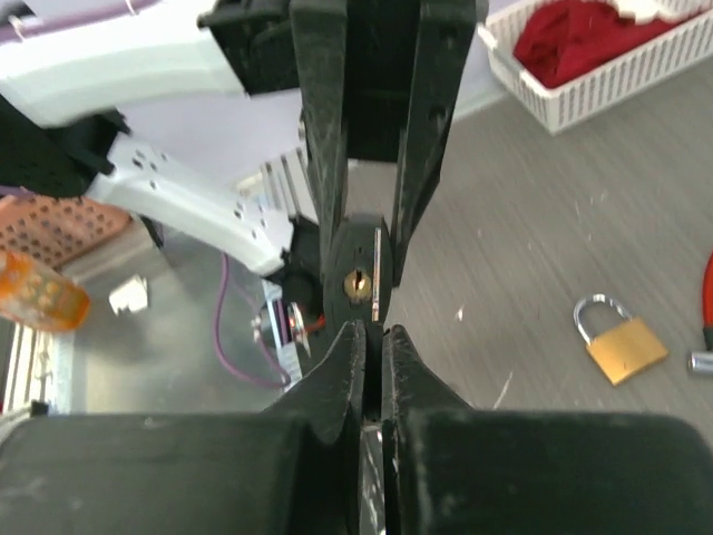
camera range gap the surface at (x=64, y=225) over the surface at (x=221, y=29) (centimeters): 54.5
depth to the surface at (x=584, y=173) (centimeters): 63.4
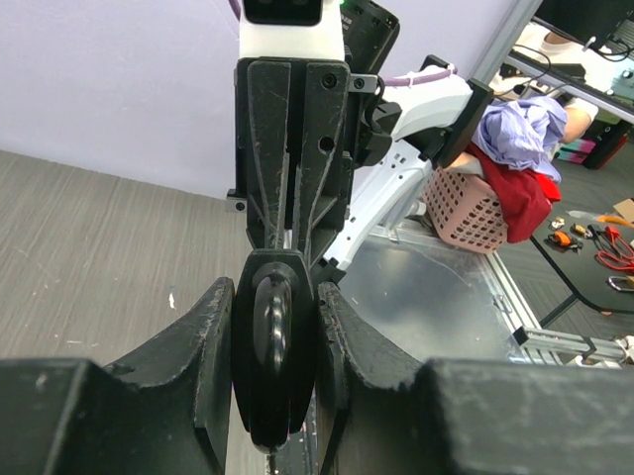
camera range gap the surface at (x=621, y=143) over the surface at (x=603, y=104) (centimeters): 334.5
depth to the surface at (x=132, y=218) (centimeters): 74.2
